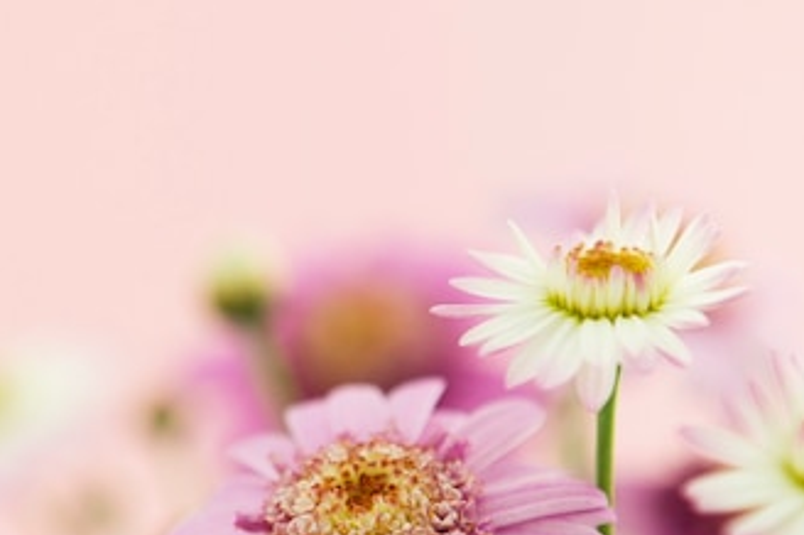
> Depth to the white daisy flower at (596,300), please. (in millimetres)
approximately 262 mm
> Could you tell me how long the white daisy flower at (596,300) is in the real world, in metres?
approximately 0.028 m
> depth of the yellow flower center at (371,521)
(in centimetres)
approximately 26.9 cm
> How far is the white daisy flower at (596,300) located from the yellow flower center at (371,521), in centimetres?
approximately 3.2 cm
